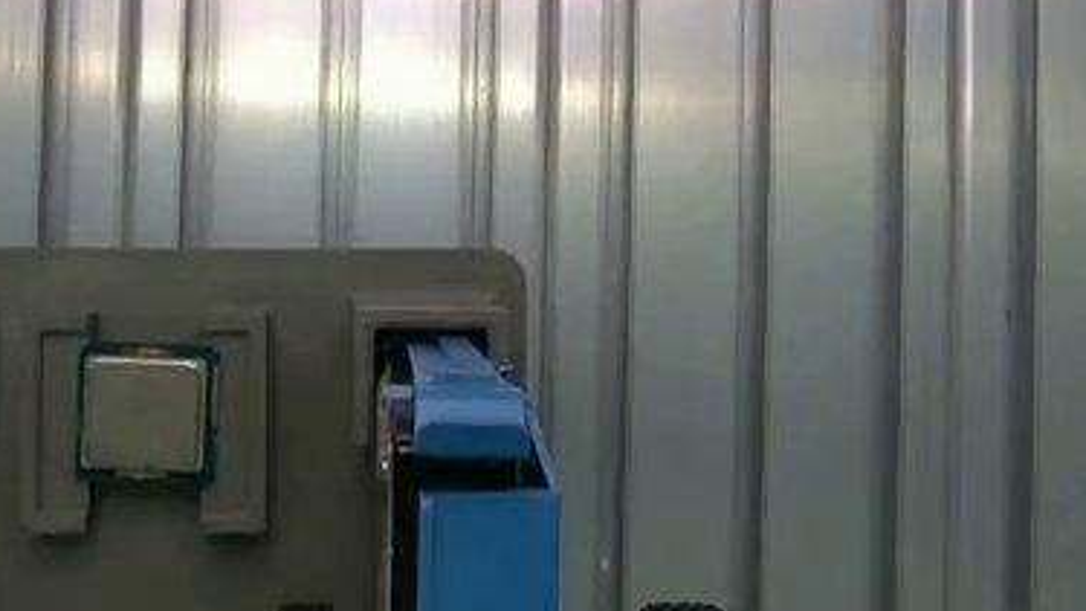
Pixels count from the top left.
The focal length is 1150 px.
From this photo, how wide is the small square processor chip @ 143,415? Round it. 3 centimetres
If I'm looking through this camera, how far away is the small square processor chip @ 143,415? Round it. 30 centimetres
